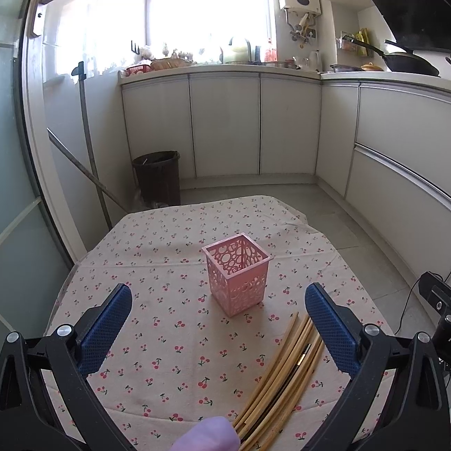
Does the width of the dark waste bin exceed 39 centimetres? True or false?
false
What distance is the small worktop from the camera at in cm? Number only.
47.1
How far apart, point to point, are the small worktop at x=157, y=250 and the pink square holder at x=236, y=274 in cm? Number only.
25.9
